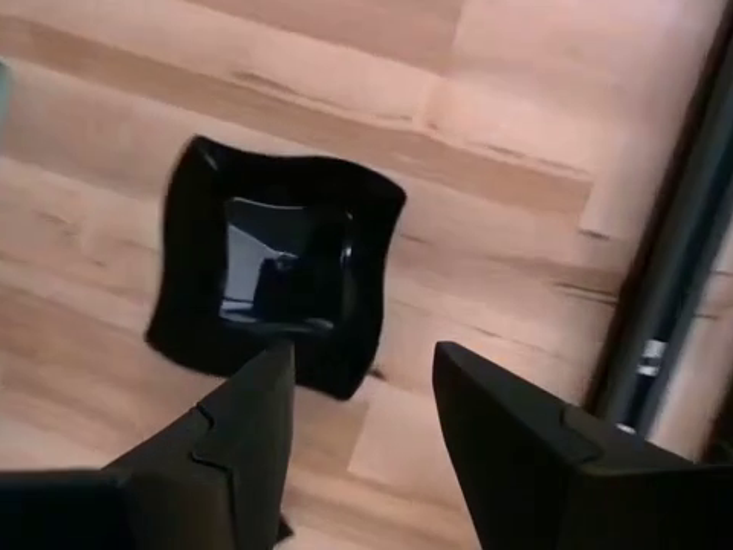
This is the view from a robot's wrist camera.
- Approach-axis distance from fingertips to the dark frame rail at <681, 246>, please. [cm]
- Roughly 8.9 centimeters.
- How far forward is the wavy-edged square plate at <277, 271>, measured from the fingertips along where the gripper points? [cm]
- About 11.1 centimeters along the axis.
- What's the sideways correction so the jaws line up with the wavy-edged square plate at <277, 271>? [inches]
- Maybe 1.2 inches to the left.
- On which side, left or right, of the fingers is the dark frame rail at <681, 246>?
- For the dark frame rail at <681, 246>, it's right.
